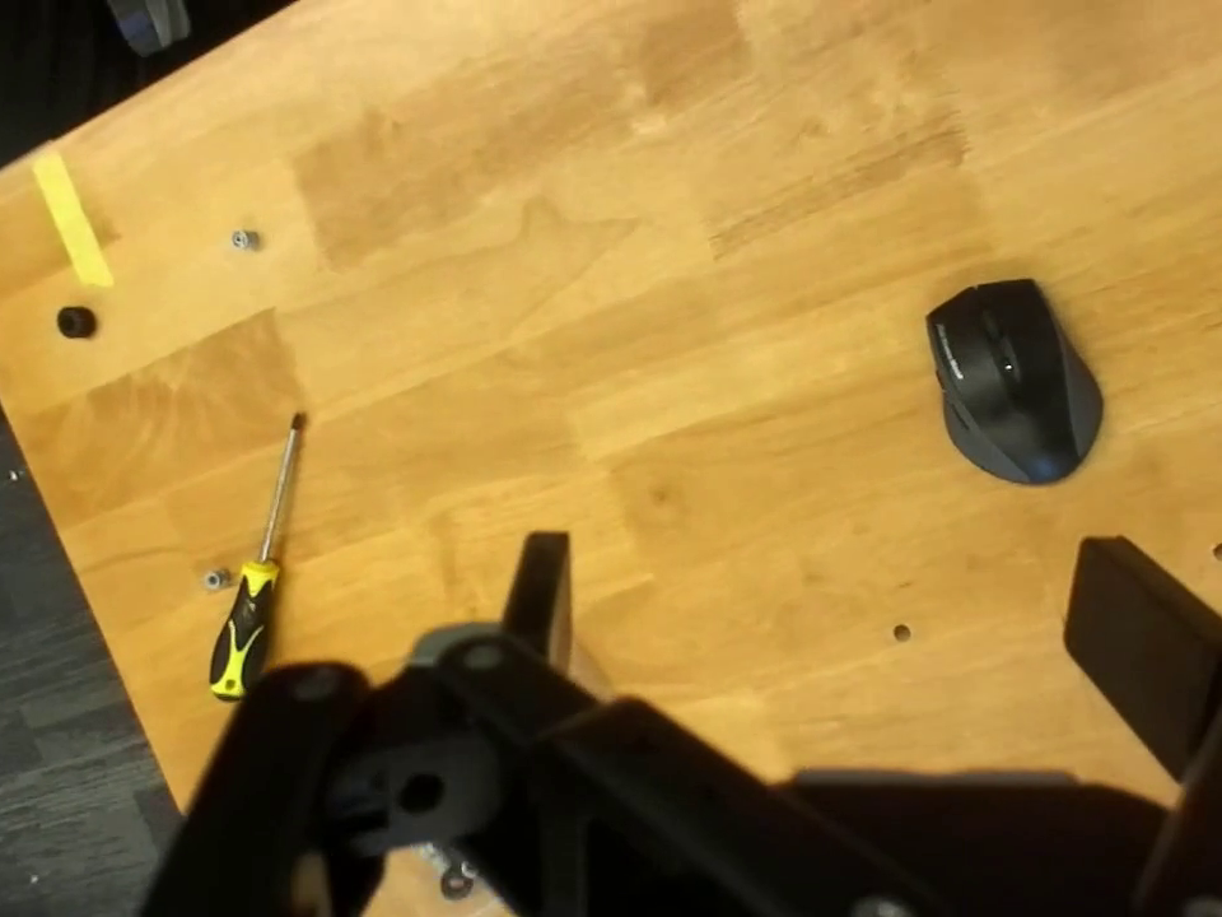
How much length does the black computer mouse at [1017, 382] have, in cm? about 10.4 cm
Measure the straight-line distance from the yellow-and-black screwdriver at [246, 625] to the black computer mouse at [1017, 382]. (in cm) about 47.9 cm
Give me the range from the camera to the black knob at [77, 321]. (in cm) about 60.9 cm
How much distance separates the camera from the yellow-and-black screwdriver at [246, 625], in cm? about 59.8 cm
